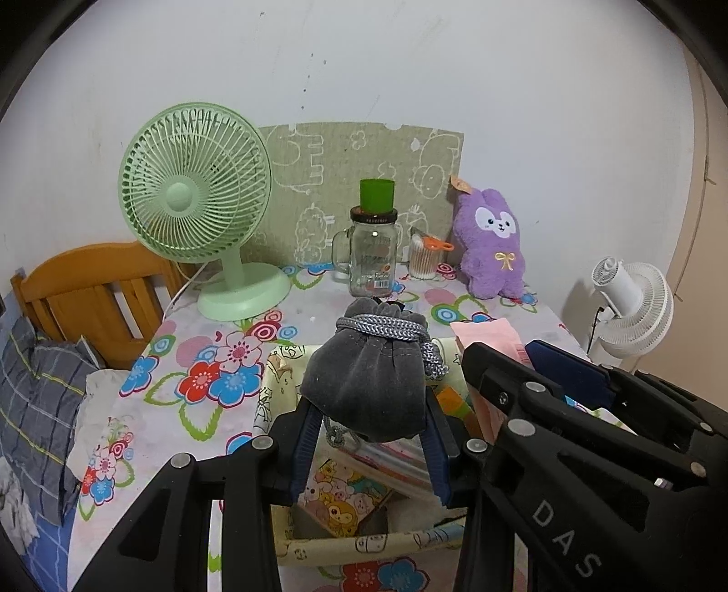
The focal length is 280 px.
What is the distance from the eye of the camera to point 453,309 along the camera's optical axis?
44.4 cm

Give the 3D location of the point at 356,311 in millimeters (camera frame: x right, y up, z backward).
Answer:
(-5, 3, -119)

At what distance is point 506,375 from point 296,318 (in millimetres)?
360

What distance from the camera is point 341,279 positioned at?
0.514m

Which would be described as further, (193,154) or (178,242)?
(178,242)

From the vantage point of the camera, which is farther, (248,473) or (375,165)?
(375,165)

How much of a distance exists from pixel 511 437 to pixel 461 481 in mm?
24

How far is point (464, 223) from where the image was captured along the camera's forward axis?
47.1cm

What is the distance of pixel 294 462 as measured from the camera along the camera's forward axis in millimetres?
73

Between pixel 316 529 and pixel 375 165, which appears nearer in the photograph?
pixel 316 529

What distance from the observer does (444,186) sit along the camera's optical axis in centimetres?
50.0

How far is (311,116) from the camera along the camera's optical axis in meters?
0.397

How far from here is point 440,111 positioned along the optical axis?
406mm

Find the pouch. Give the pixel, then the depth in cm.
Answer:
(369,387), 10.0 cm

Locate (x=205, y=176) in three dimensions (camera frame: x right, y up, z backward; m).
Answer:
(-0.179, 0.157, -0.245)

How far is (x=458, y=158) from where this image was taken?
0.465 meters

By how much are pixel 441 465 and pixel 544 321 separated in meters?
0.461

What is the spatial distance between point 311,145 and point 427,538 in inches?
21.58
